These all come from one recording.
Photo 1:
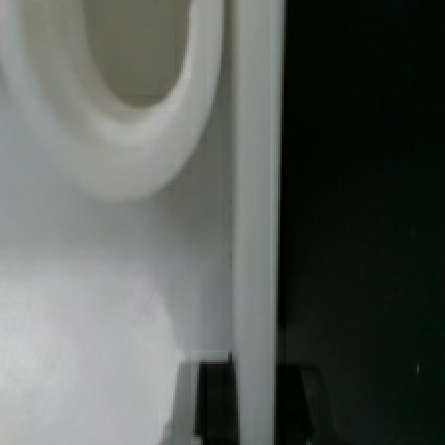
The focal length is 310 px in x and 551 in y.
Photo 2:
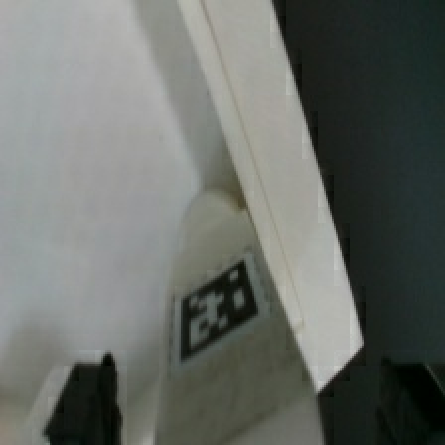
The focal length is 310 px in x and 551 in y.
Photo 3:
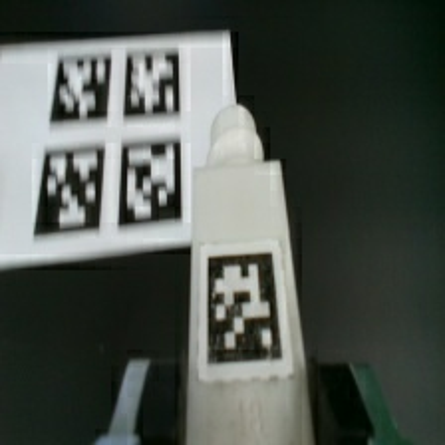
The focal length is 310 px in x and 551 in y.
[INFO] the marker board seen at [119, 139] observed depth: 10.3 inches
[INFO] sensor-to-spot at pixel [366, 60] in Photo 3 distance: 11.9 inches
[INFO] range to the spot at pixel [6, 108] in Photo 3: 10.5 inches
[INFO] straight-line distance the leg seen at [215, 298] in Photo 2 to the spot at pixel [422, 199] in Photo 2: 5.0 inches
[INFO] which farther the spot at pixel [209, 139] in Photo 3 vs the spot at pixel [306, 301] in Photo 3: the spot at pixel [209, 139] in Photo 3
